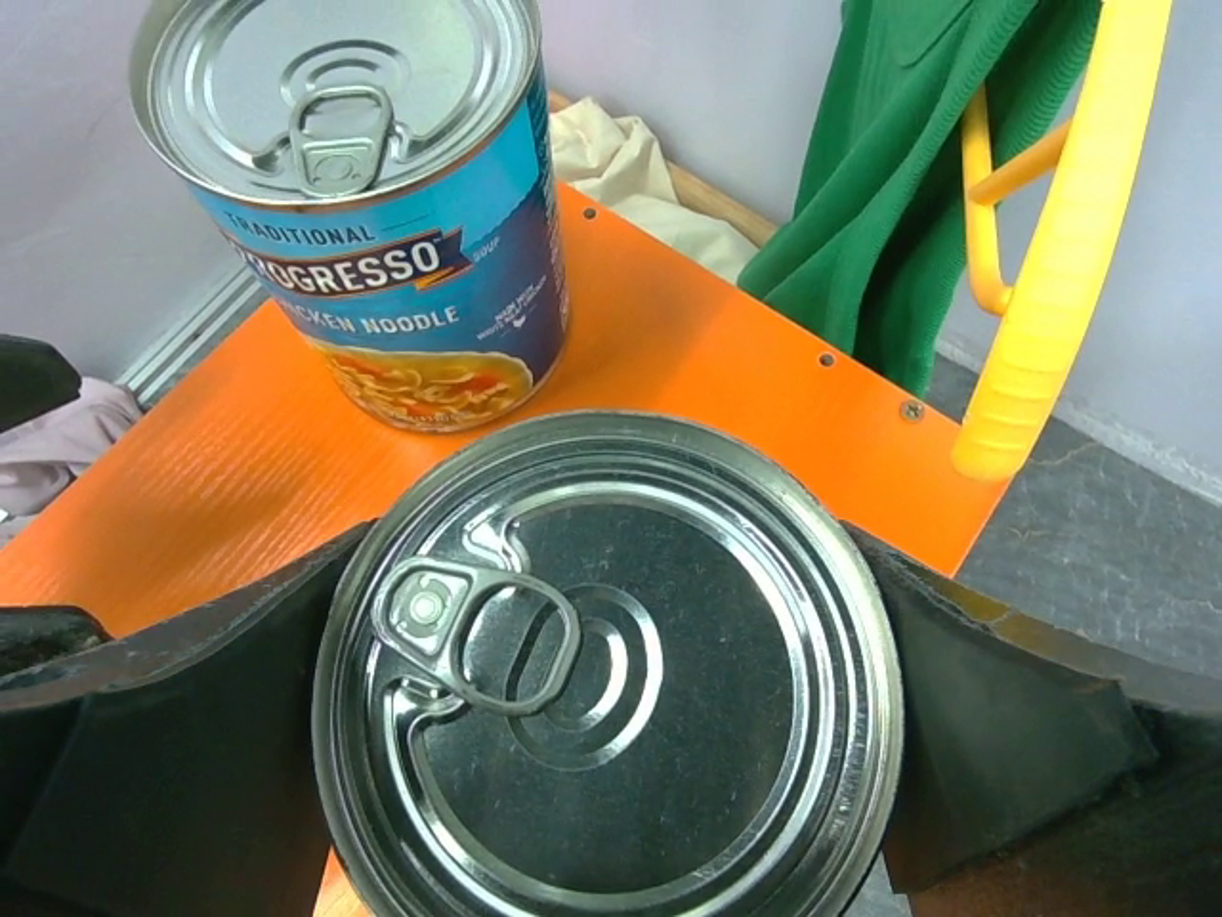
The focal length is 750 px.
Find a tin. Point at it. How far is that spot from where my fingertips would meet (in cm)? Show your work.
Where the fingertips would meet: pixel (601, 545), depth ≈ 14.9 cm
Tin: pixel (608, 677), depth ≈ 10.3 cm
Ahead = object depth − fingertip depth = 10.3 − 14.9 = -4.6 cm
Right of the fingertips ≈ 0.1 cm
Down from the fingertips ≈ 1.3 cm
Straight-line distance = √(ahead² + right² + down²) = √((-4.6)² + 0.1² + 1.3²) = 4.8 cm
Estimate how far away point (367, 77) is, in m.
0.157
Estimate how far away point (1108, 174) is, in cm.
12.7
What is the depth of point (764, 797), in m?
0.095
